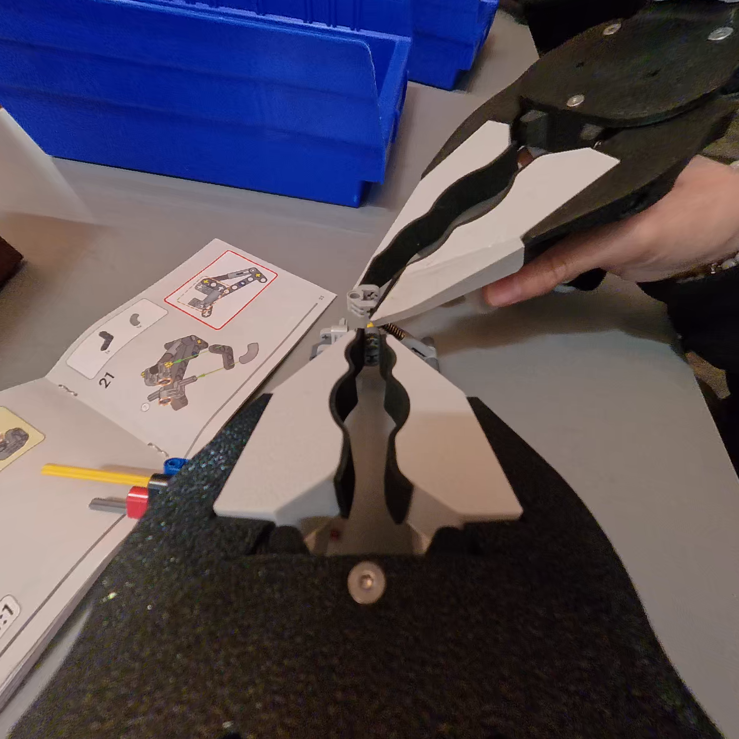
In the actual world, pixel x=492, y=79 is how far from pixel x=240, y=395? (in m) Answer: 0.586 m.
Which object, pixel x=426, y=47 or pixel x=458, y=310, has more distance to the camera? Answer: Pixel x=426, y=47.
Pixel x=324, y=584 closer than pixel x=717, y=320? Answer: Yes.
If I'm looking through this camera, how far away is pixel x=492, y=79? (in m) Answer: 0.458 m.
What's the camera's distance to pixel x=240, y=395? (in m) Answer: 0.168 m.
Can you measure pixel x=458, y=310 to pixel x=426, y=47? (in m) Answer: 0.421 m.
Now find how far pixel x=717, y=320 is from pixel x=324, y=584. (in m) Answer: 0.260 m.
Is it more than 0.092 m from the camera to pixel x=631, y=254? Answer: Yes.
